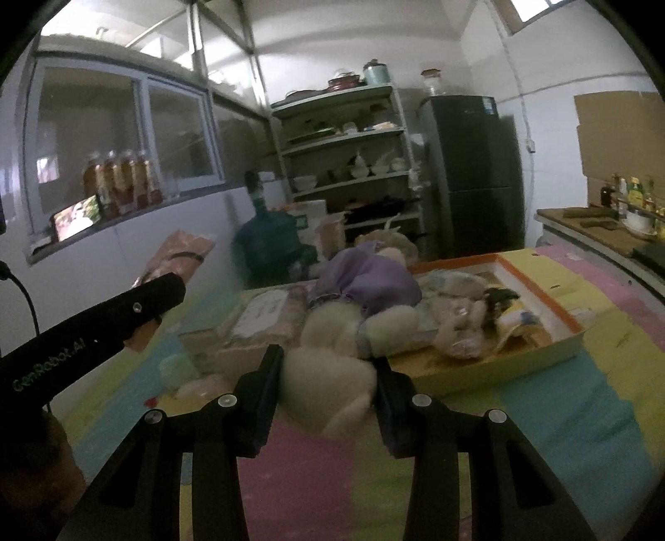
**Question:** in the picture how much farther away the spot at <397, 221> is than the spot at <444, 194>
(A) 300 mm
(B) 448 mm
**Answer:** A

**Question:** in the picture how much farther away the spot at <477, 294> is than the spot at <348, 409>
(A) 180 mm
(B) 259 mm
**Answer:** A

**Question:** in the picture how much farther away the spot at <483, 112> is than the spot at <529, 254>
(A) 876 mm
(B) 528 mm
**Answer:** A

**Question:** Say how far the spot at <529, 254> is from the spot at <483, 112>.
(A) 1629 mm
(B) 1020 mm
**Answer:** A

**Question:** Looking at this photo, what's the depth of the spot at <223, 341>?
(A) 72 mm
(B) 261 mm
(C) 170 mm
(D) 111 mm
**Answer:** B

